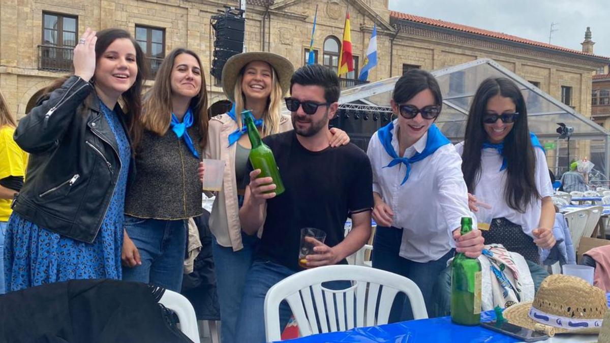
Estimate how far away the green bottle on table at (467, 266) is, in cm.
166.6
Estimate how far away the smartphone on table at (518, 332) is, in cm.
158.6
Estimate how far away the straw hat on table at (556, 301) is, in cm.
156.0
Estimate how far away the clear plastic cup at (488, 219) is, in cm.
250.8
